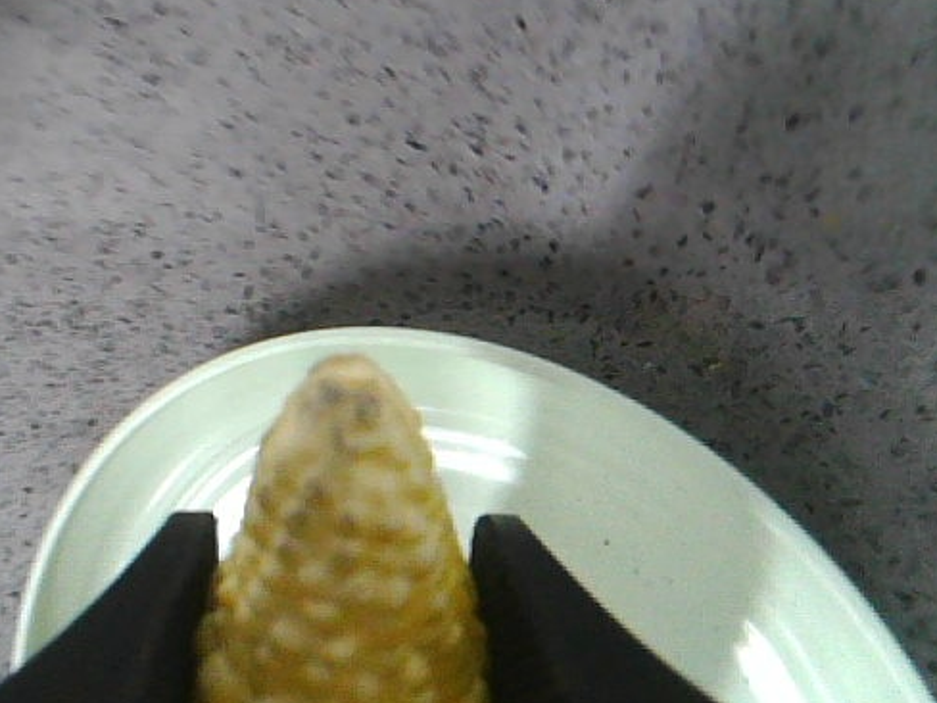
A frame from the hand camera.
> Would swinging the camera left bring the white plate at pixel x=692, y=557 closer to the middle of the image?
No
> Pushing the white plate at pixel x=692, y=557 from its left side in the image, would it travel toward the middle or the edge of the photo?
The edge
